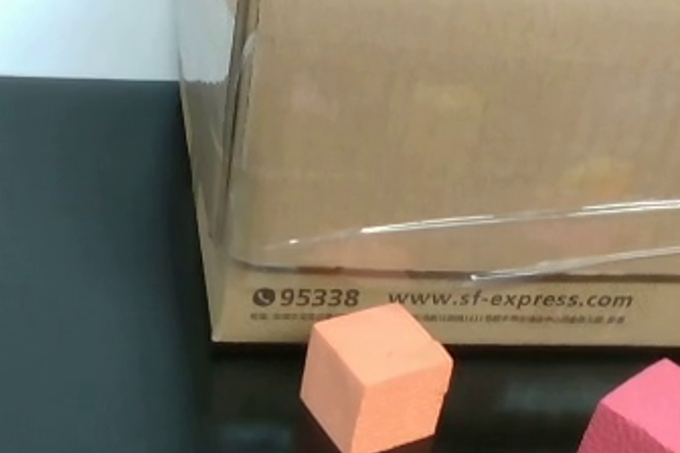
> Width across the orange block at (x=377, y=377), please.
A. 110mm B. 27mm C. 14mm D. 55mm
D
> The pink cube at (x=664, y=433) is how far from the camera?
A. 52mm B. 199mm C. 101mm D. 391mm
D
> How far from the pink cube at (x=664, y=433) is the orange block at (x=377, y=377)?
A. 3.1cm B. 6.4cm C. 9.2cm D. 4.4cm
C
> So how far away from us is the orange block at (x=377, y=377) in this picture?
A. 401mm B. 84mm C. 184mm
A
